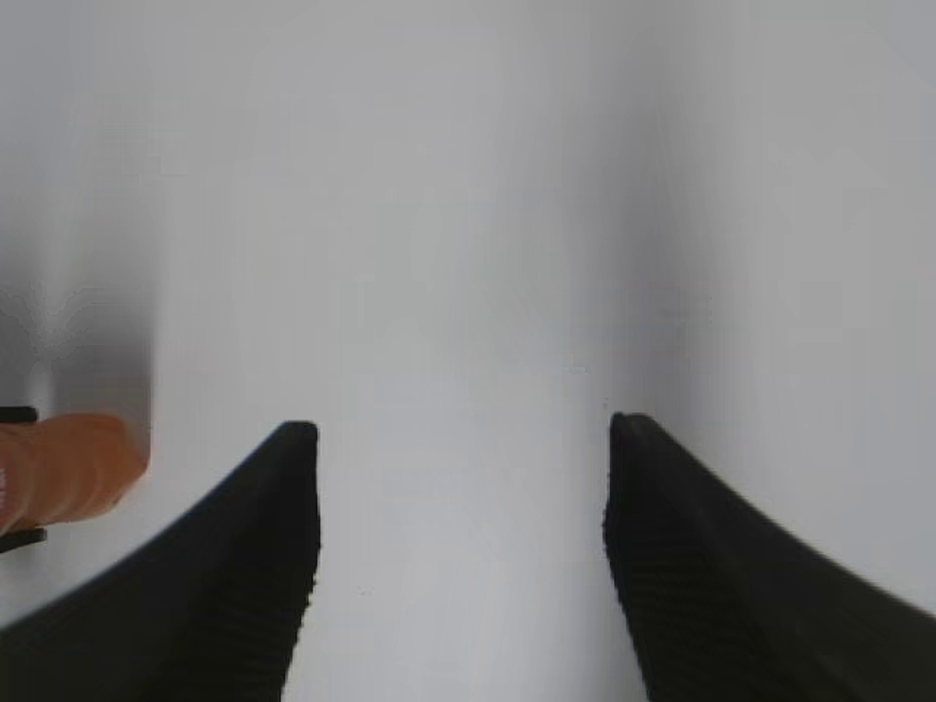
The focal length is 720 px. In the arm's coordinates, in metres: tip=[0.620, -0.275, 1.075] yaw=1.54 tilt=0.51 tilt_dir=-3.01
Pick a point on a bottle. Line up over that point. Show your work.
Bottle: at (69, 467)
Where the gripper would land: (501, 405)
Gap right in the image ≈ -0.225 m
Gap up in the image ≈ -0.028 m
Image right, in the arm's axes = (cos(yaw), sin(yaw)) = (cos(1.54), sin(1.54)) = (0.031, 1.000)
Image up, in the arm's axes = (-sin(yaw), cos(yaw)) = (-1.000, 0.031)
Move = gap right * image right + gap up * image up = -0.225 * (0.031, 1.000) + (-0.028) * (-1.000, 0.031) = (0.021, -0.226) m
Goal = tip + move = (0.620, -0.275) + (0.021, -0.226) = (0.641, -0.501) m
Length of the move = sqrt(0.021^2 + (-0.226)^2) = 0.227 m
Lined up before moving (within 0.02 m)? 0.227 >= 0.02, so no
